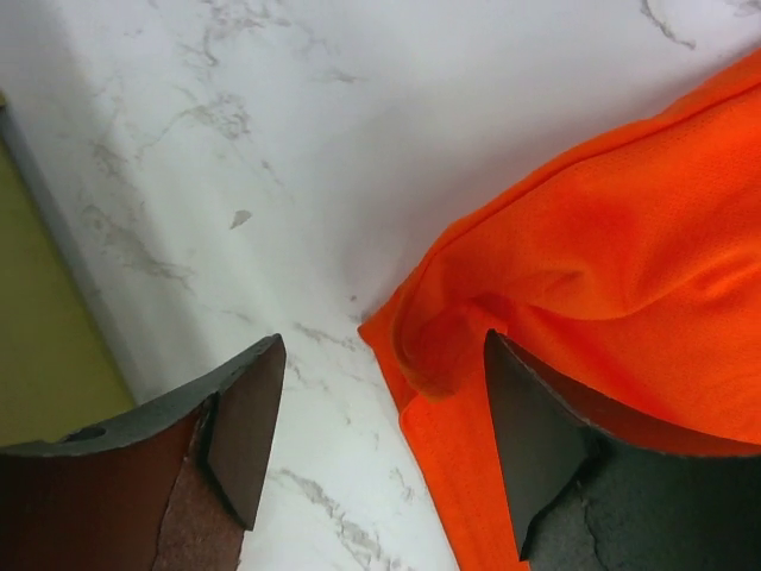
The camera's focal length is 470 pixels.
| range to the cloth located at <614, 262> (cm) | 16.7 |
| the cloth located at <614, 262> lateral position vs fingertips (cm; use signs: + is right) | 8.4 |
